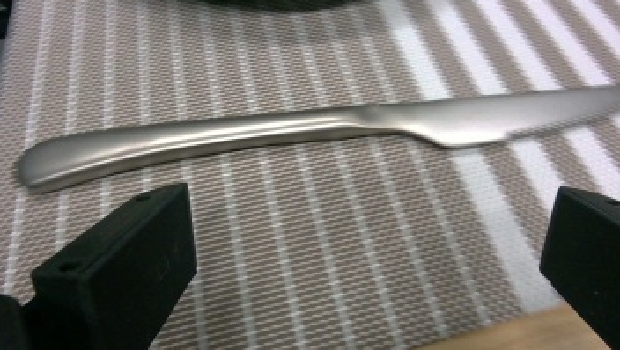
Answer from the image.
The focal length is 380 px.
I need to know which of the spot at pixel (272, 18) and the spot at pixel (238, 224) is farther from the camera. It's the spot at pixel (272, 18).
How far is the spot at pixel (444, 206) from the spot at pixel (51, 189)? They're about 0.126m apart.
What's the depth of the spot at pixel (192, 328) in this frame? The depth is 0.105m.
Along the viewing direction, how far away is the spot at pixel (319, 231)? About 0.118m.
